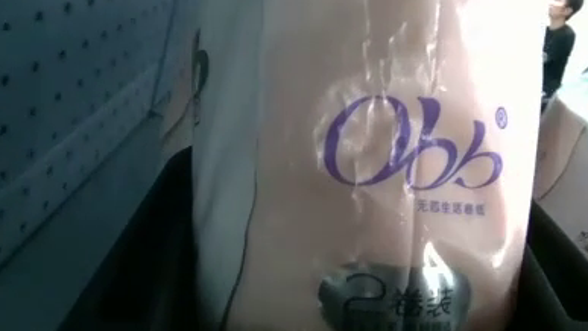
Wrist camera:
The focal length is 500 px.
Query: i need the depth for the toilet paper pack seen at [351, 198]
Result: 83 millimetres
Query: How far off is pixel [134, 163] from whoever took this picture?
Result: 410 millimetres
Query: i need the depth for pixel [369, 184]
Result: 83 millimetres
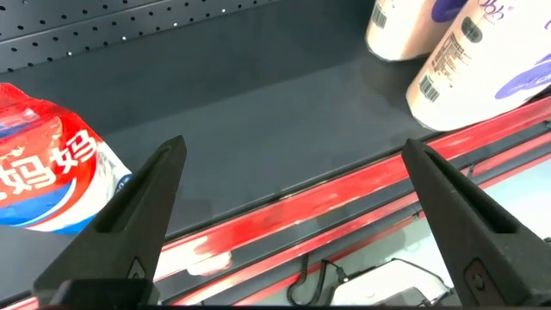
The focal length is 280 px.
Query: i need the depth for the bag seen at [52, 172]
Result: 221 millimetres
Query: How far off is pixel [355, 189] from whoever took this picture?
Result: 339 millimetres
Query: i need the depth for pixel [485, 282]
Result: 77 millimetres
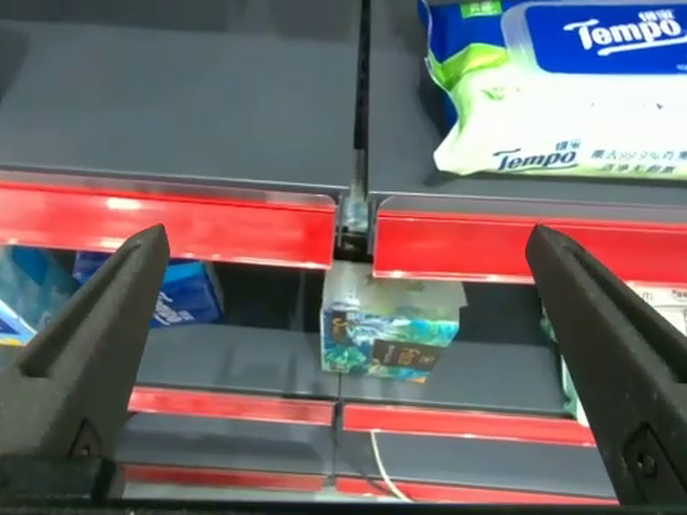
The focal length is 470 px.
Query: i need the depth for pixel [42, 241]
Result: 264 millimetres
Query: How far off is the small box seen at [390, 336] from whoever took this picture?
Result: 512 millimetres
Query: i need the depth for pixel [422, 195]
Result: 263 millimetres
